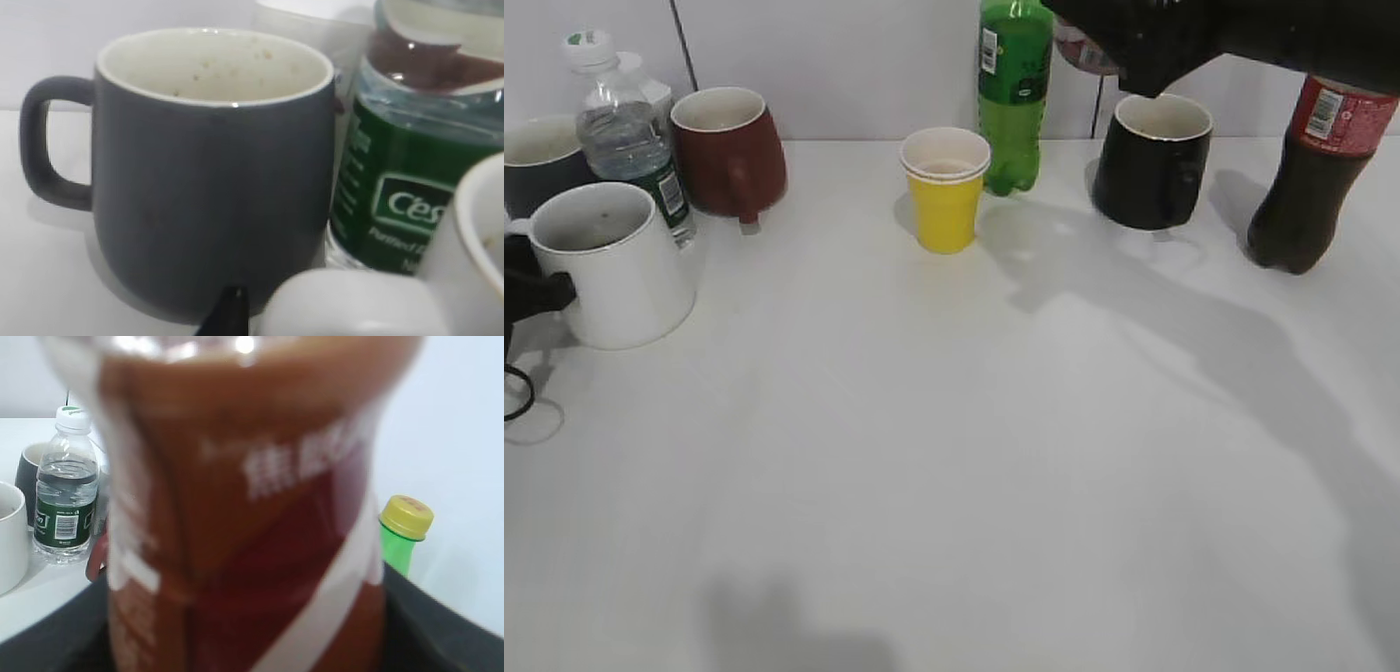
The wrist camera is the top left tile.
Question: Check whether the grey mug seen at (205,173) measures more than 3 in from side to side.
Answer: Yes.

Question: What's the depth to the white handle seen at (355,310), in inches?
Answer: I'd say 3.0 in.

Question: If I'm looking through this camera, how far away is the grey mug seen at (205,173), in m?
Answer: Roughly 0.129 m from the viewpoint.

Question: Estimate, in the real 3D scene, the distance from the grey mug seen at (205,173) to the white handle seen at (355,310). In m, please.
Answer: It comes to 0.066 m.

